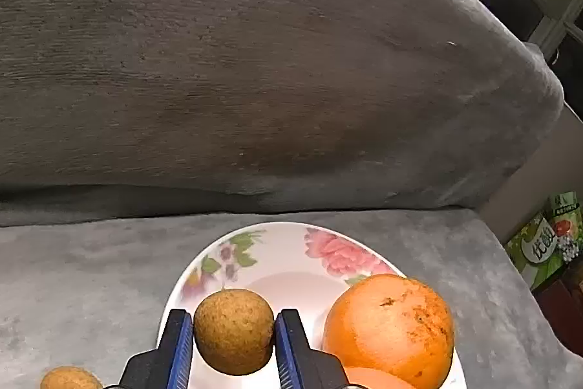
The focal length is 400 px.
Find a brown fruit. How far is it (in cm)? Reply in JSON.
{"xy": [234, 331], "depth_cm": 11.6}
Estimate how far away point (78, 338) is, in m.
0.166
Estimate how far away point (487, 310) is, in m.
0.301
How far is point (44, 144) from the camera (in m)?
0.160
